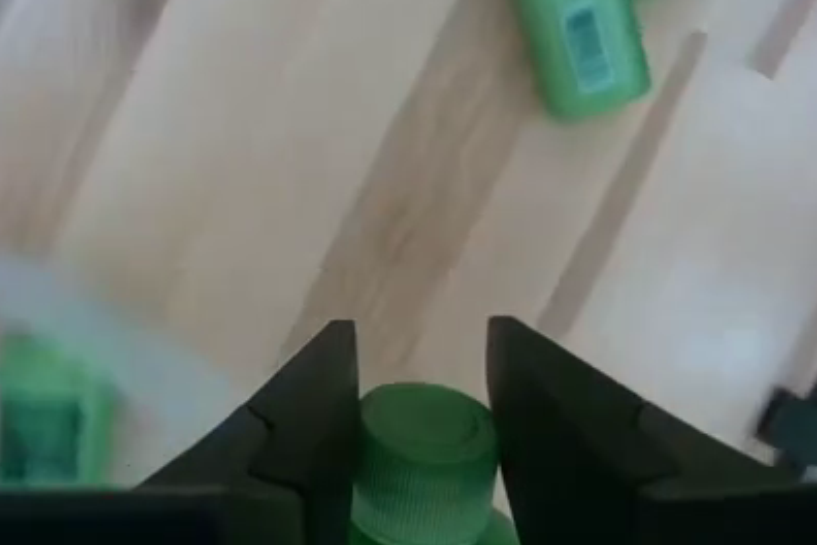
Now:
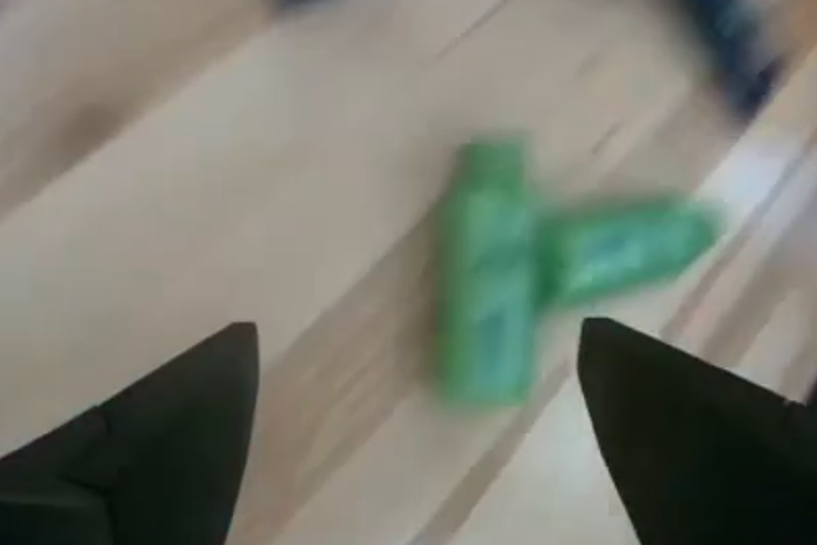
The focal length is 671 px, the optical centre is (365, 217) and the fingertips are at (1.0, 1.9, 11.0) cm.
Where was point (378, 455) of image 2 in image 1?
[517, 182]
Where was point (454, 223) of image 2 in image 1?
out of view
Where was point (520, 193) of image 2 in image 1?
out of view
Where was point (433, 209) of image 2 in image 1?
out of view
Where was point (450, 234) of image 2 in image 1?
out of view
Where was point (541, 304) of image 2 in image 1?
out of view
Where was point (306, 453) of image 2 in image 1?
[451, 197]
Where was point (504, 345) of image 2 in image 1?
[604, 42]
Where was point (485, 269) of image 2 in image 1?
out of view
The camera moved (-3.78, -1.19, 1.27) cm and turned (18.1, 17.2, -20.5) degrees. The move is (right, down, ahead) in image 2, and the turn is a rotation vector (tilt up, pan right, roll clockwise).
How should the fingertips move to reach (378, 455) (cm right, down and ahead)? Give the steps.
Match in image 1: (517, 182)
Lens distortion: small
Without the rotation = (517, 182) rotated by (-18.1, -17.2, 20.5) degrees = (281, 415)
Shift in x = 281 − 378 = -97 px
Pixels from centre = 281 − 365 = -84 px
Depth = (focal length × move right − pixels from centre × move ahead) / shift = (671 × (-3.78) − (-84) × 1.27) / (-97) = (-2536.38 − (-106.68)) / (-97) = -2429.7 / (-97) = 25.0 cm
Right of the camera = (x − centre x) × depth / focal length = (378 − 365) × 25.0 / 671 = 0.5 cm
Down from the camera = (y − centre y) × depth / focal length = (455 − 217) × 25.0 / 671 = 8.9 cm
Offset = (right, down, depth) − fingertips = (0.5, 8.9, 25.0) − (1.0, 1.9, 11.0) = (-0.5, 7.0, 14.0) cm
Would closing now pinch that exact spot? no
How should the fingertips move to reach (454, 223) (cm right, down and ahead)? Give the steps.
Match in image 1: out of view, so can't triangulate
Estimated depth ≈ 25.4 cm
Right of the camera = (x − centre x) × depth / focal length = (454 − 365) × 25.4 / 671 = 3.4 cm
Down from the camera = (y − centre y) × depth / focal length = (223 − 217) × 25.4 / 671 = 0.2 cm
Offset = (right, down, depth) − fingertips = (3.4, 0.2, 25.4) − (1.0, 1.9, 11.0) = (2.4, -1.7, 14.4) cm
Would closing now pinch that exact spot? no
